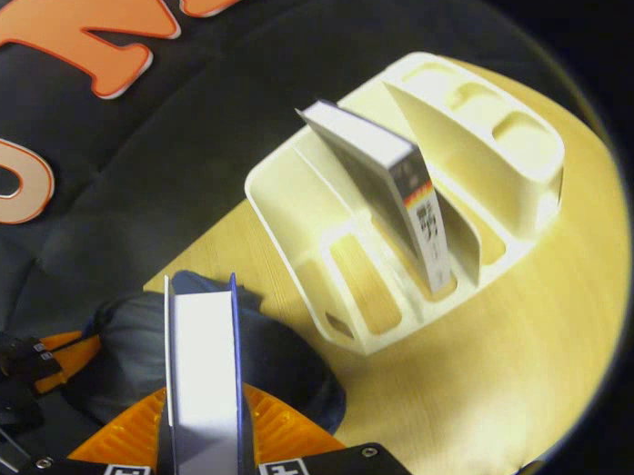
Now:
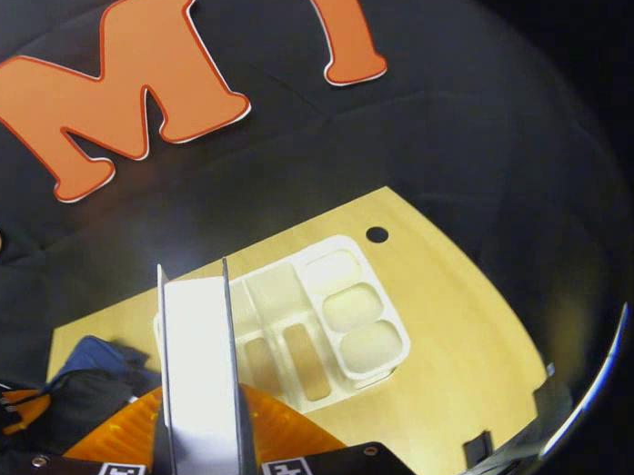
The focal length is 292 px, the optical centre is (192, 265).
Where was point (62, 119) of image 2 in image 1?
[80, 22]
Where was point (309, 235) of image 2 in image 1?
hidden
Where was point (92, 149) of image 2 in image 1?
[120, 39]
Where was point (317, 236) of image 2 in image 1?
hidden
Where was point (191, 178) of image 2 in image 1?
[236, 49]
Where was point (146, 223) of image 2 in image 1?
[209, 110]
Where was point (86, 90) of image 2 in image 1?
out of view
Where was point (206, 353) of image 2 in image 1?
moved
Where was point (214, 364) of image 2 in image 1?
moved
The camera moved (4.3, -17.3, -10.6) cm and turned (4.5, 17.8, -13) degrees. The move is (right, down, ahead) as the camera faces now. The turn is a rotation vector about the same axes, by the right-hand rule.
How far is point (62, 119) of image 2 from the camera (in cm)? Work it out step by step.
Same point in image 1: (80, 22)
Lens distortion: too large to triangulate
Depth ≈ 33.8 cm
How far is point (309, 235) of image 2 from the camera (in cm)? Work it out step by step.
Same point in image 1: hidden, so can't triangulate
Depth ≈ 67.5 cm
